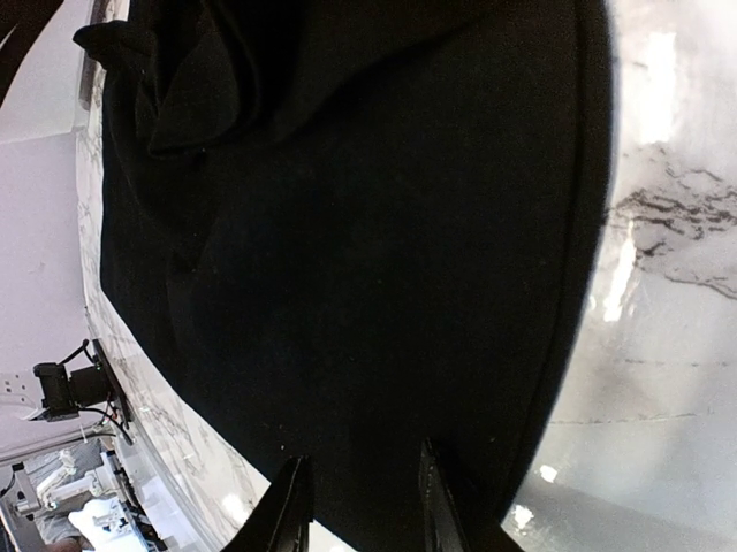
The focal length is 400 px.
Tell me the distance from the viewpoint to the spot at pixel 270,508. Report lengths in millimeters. 69 mm
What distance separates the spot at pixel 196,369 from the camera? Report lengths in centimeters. 16.6 cm
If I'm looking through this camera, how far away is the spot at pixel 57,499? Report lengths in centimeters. 98.6 cm
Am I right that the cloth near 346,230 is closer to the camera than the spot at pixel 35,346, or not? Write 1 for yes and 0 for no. 1
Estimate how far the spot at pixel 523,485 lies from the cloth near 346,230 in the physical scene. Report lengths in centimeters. 7.6 cm
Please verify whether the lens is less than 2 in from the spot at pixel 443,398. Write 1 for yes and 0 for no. 0
